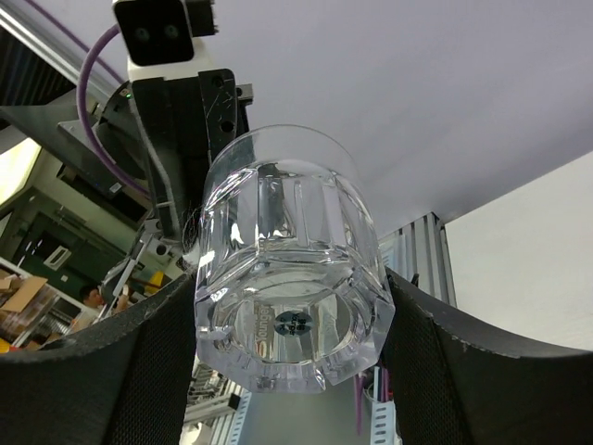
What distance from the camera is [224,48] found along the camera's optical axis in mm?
595

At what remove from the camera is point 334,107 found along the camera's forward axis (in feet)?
2.047

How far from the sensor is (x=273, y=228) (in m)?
0.108

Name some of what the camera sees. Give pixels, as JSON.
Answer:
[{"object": "clear cup", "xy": [283, 250]}]

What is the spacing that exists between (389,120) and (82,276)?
4.630 metres

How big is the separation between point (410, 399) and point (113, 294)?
2.239 ft

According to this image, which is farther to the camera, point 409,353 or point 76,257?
point 76,257

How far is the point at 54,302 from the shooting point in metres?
3.152

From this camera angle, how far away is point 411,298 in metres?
0.105

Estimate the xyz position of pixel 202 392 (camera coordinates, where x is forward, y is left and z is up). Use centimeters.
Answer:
(94.3, 24.2, -44.3)

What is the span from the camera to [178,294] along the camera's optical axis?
11.5cm

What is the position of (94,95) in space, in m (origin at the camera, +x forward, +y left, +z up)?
(0.680, 0.380, 0.244)

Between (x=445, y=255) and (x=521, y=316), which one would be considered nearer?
(x=521, y=316)

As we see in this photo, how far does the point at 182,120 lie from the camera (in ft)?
0.715

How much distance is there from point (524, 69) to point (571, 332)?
37.2 centimetres

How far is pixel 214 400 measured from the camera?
2.765 ft

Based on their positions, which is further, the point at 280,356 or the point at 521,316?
the point at 521,316

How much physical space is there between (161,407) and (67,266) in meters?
4.911
